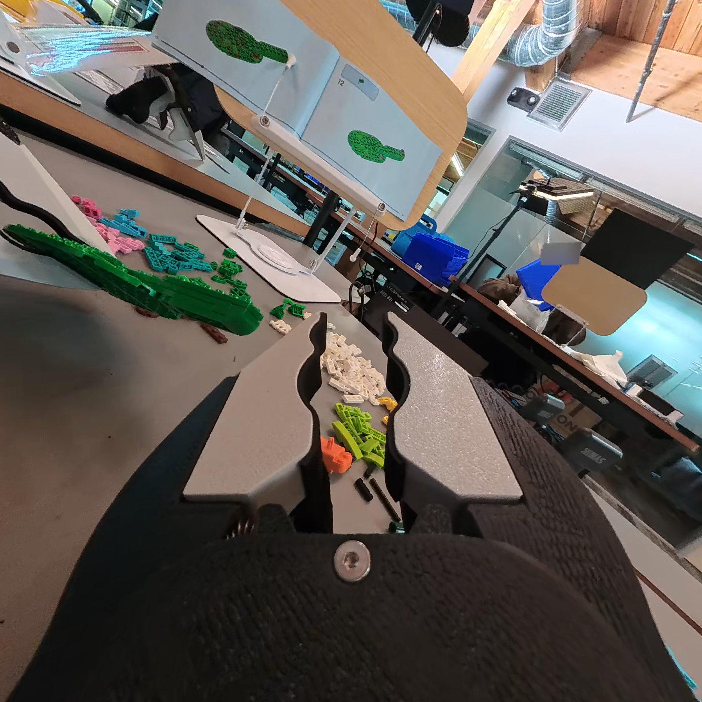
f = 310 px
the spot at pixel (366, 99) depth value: 0.43 m
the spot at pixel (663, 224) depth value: 2.90 m
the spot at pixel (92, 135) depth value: 0.41 m
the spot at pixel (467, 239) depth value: 3.79 m
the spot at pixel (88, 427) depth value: 0.15 m
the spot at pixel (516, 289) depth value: 2.03 m
